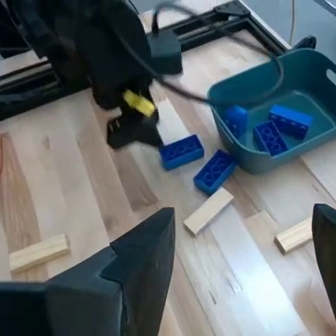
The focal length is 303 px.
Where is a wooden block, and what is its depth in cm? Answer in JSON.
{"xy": [208, 210], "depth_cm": 41.9}
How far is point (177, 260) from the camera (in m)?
0.399
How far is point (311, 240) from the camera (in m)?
0.400
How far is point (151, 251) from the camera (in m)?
0.075
